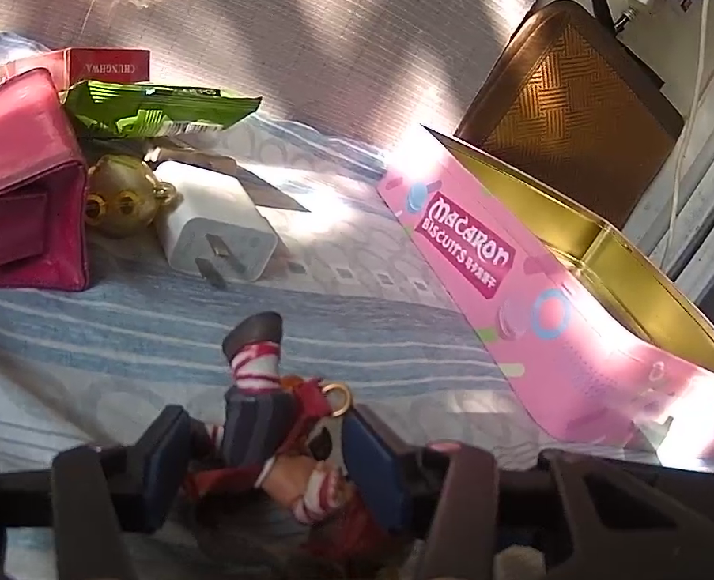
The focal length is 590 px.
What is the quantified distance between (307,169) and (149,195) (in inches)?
9.37

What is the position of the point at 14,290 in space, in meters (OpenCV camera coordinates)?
(-0.118, 0.000, 0.180)

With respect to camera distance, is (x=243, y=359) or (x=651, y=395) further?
(x=651, y=395)

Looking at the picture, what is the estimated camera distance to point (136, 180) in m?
0.232

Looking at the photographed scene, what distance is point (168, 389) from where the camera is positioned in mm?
187

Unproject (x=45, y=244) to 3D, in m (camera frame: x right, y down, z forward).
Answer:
(-0.112, -0.017, 0.192)

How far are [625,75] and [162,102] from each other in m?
0.548

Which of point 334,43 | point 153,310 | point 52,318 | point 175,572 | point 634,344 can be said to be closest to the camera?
point 175,572

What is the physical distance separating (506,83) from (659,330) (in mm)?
302

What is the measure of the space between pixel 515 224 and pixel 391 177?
172 mm

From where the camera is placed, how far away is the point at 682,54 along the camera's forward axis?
64.7cm

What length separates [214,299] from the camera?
0.806 feet

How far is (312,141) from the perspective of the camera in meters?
0.479

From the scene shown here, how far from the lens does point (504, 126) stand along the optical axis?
1.854 ft

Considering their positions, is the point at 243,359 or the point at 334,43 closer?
the point at 243,359

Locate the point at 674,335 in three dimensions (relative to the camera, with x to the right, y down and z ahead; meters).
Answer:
(0.336, 0.048, 0.555)

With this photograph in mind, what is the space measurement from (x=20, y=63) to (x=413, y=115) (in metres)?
0.353

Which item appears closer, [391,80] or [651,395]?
[651,395]

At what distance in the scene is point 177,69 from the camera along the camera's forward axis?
0.415m

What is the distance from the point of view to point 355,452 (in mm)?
132

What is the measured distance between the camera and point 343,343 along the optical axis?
0.888 ft

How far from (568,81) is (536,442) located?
0.415 m

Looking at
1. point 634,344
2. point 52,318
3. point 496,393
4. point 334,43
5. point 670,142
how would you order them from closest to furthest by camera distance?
point 52,318 → point 634,344 → point 496,393 → point 334,43 → point 670,142
